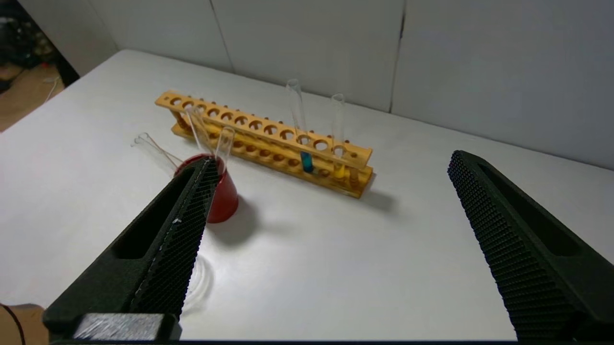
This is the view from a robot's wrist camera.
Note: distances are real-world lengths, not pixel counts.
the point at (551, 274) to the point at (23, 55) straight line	310.9 centimetres.
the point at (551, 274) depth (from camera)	7.2 centimetres.
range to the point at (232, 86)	73.4 centimetres.
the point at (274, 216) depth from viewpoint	50.9 centimetres.
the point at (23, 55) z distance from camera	220.2 centimetres.
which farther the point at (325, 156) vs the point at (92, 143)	The point at (92, 143).
